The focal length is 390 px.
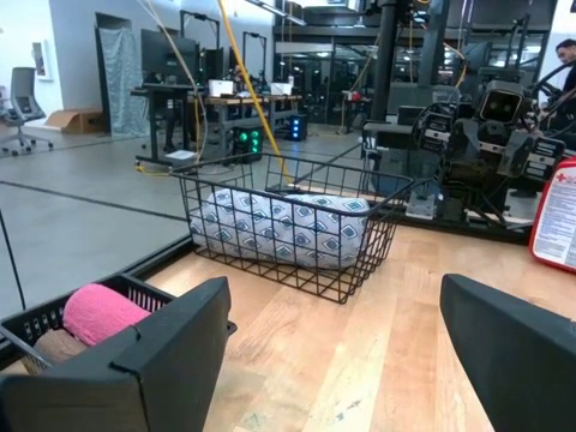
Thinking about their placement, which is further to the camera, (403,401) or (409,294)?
(409,294)

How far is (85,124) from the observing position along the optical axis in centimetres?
542.2

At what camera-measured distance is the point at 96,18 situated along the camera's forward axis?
511.9 cm

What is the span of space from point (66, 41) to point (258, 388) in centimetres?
597.5

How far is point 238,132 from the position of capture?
5134mm

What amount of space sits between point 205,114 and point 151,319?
4.54 m

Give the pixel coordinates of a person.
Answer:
(574, 66)

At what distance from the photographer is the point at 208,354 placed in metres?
0.09

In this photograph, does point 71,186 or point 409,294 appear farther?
point 71,186

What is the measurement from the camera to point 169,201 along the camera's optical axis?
11.303 feet

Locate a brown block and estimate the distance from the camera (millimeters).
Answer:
[59,346], 291 millimeters

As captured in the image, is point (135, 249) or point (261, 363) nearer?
point (261, 363)

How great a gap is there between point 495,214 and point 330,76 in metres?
4.84

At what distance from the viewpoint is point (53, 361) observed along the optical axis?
0.924 feet

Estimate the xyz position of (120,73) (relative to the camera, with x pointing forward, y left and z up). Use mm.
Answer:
(5329, 2259, 1922)

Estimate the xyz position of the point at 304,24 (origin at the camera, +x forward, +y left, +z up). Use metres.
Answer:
(5.122, -0.218, 2.518)

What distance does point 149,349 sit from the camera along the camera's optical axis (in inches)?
2.57

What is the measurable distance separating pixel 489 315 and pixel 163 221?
3.03 meters

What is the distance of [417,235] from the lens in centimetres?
68.2
